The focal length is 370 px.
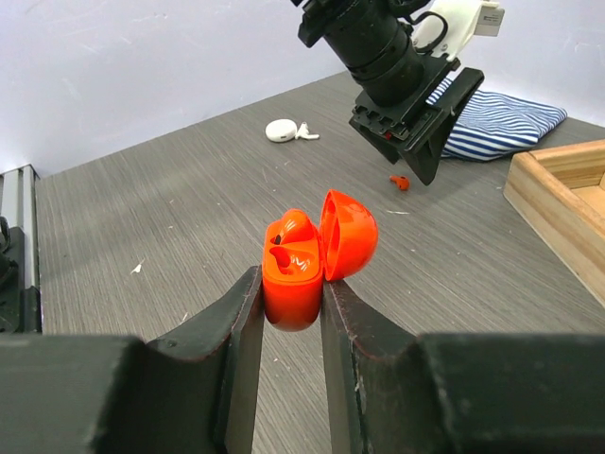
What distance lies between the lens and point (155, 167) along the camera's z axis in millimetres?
569

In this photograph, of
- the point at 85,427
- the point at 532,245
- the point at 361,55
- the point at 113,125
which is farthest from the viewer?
the point at 113,125

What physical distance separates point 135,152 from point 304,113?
0.965 feet

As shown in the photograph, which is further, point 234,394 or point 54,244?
point 54,244

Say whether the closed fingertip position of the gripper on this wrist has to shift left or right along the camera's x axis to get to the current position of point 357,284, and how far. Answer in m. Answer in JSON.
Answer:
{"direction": "right", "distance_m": 0.058}

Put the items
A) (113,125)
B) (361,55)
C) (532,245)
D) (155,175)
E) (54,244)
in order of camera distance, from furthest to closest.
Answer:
(113,125)
(155,175)
(54,244)
(532,245)
(361,55)

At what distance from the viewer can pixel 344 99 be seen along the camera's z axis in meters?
0.667

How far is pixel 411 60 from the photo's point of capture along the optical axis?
322 mm

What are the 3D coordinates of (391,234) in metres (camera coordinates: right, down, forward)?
(0.099, 0.003, 0.388)

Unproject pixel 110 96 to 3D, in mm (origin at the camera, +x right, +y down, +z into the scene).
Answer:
(-322, -232, 632)

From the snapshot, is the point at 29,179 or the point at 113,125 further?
the point at 113,125

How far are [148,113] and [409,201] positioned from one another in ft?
1.661

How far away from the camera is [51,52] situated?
1.850 ft

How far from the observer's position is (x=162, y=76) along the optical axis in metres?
0.655

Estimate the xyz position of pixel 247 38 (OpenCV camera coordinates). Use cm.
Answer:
(-9.5, -36.3, 69.4)

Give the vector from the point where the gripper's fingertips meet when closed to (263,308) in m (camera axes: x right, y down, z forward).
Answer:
(-0.010, 0.009, -0.019)

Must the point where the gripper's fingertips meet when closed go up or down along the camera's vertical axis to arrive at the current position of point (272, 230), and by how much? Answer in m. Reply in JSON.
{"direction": "up", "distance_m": 0.018}

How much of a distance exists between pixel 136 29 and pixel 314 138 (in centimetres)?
34.6

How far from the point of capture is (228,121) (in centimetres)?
66.5

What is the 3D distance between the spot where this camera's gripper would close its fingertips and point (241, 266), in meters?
0.240

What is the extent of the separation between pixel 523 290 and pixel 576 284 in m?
0.044

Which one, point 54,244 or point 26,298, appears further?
point 54,244

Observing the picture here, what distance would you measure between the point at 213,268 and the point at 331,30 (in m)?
0.245

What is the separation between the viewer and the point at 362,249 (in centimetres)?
12.0

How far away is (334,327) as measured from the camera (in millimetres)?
88

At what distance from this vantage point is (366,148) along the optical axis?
52.7cm

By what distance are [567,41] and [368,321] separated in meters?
0.633
